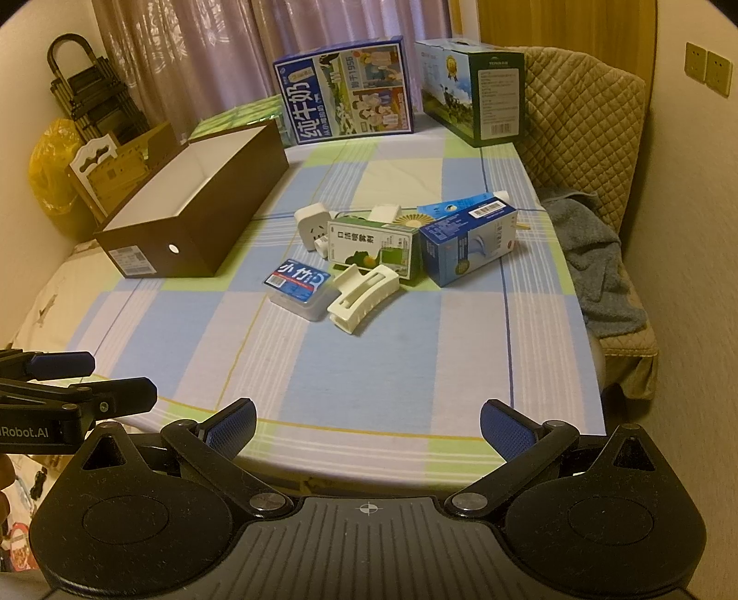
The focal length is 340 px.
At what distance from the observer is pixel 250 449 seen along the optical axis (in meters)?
0.307

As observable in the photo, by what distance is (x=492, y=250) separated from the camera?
0.393 m

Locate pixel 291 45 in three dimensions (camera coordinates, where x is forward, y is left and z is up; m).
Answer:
(1.234, 0.363, 1.307)

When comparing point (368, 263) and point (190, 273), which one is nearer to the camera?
point (368, 263)

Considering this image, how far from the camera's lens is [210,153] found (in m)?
0.674

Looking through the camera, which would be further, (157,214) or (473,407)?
(157,214)

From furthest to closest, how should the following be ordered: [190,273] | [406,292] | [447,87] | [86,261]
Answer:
[86,261]
[447,87]
[190,273]
[406,292]

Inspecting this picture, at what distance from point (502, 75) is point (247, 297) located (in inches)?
23.48

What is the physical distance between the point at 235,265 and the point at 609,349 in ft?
2.526

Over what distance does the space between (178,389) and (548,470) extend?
0.403 metres

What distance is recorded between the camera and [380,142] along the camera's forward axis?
2.238ft

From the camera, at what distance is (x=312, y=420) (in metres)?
0.317

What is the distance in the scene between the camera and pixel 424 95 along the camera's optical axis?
715 millimetres

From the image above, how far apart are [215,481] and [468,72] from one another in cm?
67.4

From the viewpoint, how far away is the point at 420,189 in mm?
539

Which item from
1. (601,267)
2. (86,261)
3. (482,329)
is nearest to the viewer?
(482,329)

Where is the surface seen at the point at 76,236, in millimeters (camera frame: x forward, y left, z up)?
(1351, 1598, 459)

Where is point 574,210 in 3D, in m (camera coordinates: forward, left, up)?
(0.687, -0.493, 0.260)

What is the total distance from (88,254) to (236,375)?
1.559 metres

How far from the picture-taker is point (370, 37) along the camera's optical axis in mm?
1185

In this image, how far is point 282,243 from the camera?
0.511 m

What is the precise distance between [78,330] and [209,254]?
0.327m
